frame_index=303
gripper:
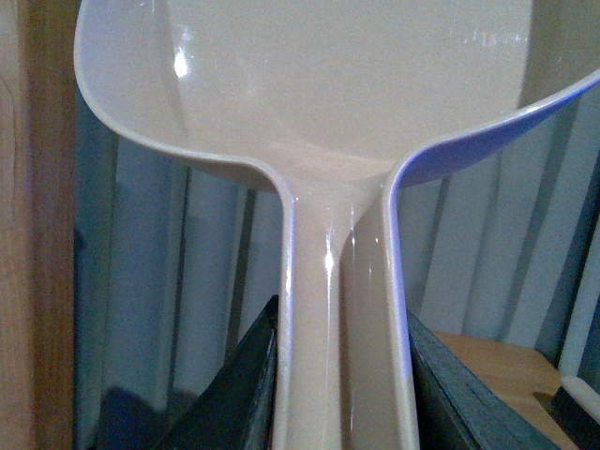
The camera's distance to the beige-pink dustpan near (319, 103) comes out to 18.2 cm.
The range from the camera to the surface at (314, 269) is 9.6 cm.
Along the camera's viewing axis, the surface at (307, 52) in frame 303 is 18.7 cm out.
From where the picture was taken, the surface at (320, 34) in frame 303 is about 18.7 cm away.
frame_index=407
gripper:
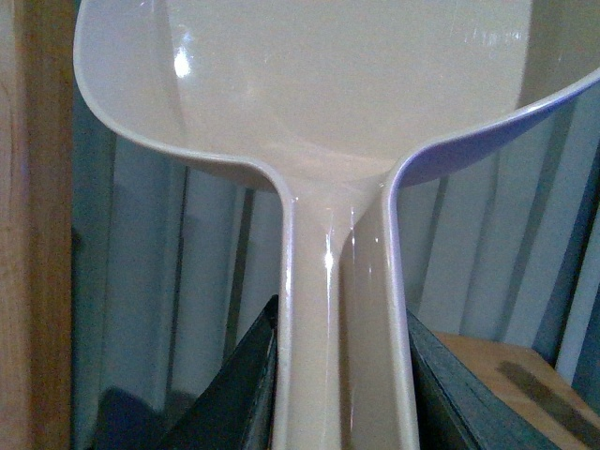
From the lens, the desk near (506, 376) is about 66.7 cm away.
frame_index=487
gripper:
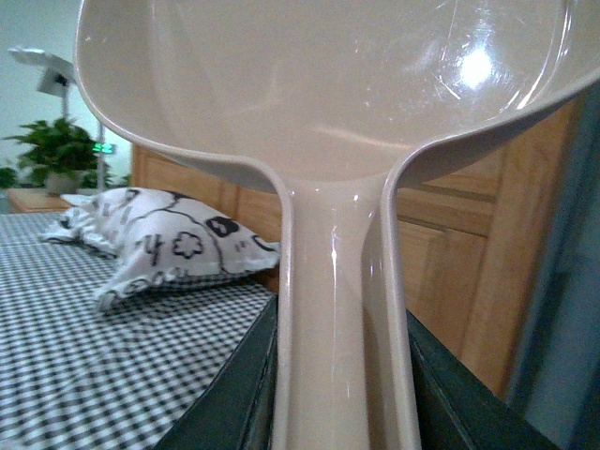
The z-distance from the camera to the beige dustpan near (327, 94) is 17.5 cm.
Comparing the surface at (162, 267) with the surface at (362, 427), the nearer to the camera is the surface at (362, 427).
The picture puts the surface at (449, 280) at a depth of 64.0 cm.
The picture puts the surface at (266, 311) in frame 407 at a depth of 9.1 cm.
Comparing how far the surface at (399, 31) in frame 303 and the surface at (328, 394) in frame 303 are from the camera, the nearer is the surface at (328, 394) in frame 303.
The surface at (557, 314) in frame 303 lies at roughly 75.1 cm from the camera.
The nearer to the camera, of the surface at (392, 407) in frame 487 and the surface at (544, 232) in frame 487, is the surface at (392, 407) in frame 487.
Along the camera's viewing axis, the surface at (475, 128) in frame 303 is 8.6 cm out.
